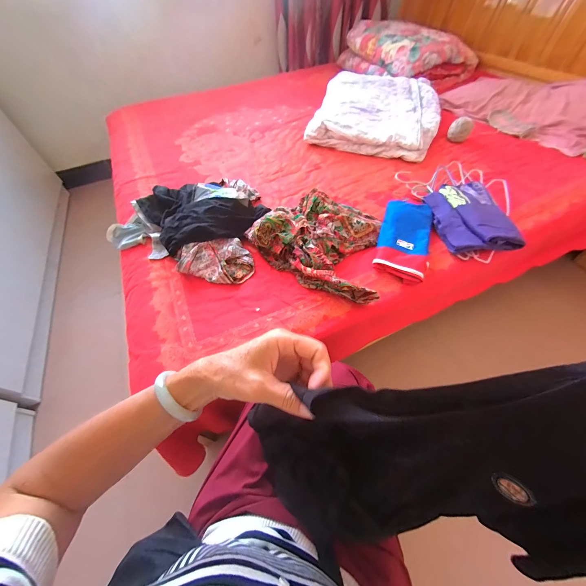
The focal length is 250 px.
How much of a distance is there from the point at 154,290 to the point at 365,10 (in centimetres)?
236.1

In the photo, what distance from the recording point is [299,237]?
65.4 cm

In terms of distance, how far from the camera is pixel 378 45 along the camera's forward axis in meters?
1.394

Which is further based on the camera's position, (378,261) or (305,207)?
(305,207)

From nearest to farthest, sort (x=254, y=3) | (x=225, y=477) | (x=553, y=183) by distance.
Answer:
(x=225, y=477)
(x=553, y=183)
(x=254, y=3)

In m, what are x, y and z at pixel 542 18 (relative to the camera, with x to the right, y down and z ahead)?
(1.190, -1.308, 1.191)

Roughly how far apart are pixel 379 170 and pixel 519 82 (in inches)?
43.07

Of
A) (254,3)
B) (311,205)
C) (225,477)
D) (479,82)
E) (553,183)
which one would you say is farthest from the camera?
(254,3)

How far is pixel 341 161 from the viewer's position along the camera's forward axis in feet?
3.294

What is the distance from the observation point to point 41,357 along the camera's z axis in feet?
3.304

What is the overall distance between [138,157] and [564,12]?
2.021 m

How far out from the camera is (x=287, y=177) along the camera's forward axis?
938mm

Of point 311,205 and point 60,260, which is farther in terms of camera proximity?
point 60,260

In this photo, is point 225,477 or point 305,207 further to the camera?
point 305,207

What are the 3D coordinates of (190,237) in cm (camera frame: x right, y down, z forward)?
(-27.9, -15.0, 67.6)

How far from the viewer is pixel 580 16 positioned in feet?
3.592

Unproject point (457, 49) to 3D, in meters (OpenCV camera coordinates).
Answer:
(0.898, -1.330, 1.367)

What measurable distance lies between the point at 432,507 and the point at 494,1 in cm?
223.8

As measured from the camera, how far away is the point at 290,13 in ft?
5.075

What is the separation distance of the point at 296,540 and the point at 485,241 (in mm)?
756

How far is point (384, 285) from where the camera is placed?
0.636 m

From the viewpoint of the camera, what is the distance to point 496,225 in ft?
2.241

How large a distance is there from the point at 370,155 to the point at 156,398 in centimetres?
111.3
